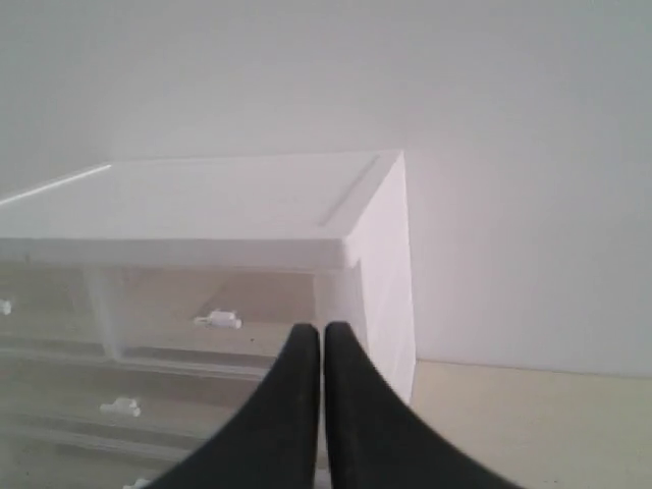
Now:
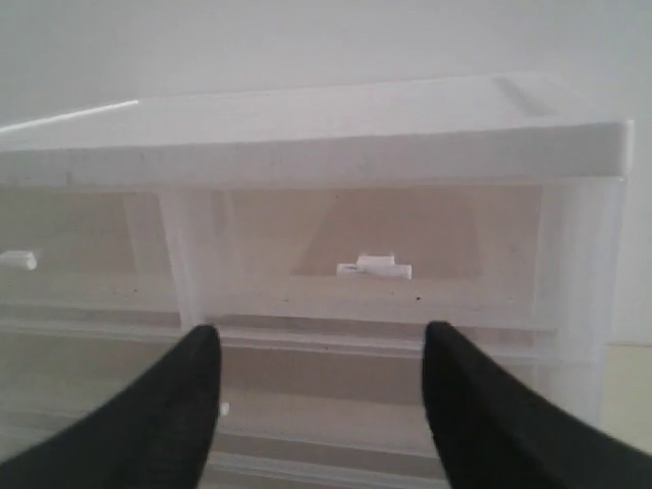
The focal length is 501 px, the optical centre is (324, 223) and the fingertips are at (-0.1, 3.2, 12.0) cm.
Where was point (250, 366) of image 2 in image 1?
[153, 383]
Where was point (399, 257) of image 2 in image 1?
[239, 312]
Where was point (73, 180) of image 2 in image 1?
[30, 259]
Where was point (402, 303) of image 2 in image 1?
[242, 342]
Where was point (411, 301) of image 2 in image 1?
[247, 341]
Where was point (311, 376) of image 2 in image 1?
[192, 391]
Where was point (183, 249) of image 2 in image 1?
[103, 303]
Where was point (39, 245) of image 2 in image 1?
[13, 294]
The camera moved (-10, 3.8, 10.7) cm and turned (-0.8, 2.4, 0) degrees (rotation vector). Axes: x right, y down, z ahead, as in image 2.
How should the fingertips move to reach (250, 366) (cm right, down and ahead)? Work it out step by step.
Match in image 1: (153, 383)
Lens distortion: small
Without the rotation = (153, 383) rotated by (0.8, -2.4, 0) degrees = (130, 378)
Parallax in x = 130 − 250 = -120 px
Pixels from centre = 130 − 324 = -194 px
Depth = (focal length × move right − pixels from centre × move ahead) ÷ parallax = (501 × (-10) − (-194) × 10.7) ÷ (-120) = (-5010 − (-2075.8)) ÷ (-120) = -2934.2 ÷ (-120) = 24.5 cm
Right of the camera = (x − centre x) × depth ÷ focal length = (250 − 324) × 24.5 ÷ 501 = -3.6 cm
Down from the camera = (y − centre y) × depth ÷ focal length = (366 − 223) × 24.5 ÷ 501 = 7.0 cm
Offset = (right, down, depth) − fingertips = (-3.6, 7.0, 24.5) − (-0.1, 3.2, 12.0) = (-3.5, 3.8, 12.5) cm
Would the fingertips close on that exact spot? no
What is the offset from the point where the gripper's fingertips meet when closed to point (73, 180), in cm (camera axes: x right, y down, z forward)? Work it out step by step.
Match in image 1: (30, 259)
Lens distortion: small
Without the rotation = (30, 259) rotated by (0.8, -2.4, 0) degrees = (1, 253)
Parallax in y = 253 − 180 = 73 px
Pixels from centre = 253 − 223 = 30 px
Depth = (focal length × move down − pixels from centre × move ahead) ÷ parallax = (501 × 3.8 − 30 × 10.7) ÷ 73 = (1903.8 − 321) ÷ 73 = 1582.8 ÷ 73 = 21.7 cm
Right of the camera = (x − centre x) × depth ÷ focal length = (73 − 324) × 21.7 ÷ 501 = -10.9 cm
Down from the camera = (y − centre y) × depth ÷ focal length = (180 − 223) × 21.7 ÷ 501 = -1.9 cm
Offset = (right, down, depth) − fingertips = (-10.9, -1.9, 21.7) − (-0.1, 3.2, 12.0) = (-10.8, -5.1, 9.7) cm
Would the fingertips close on that exact spot? no
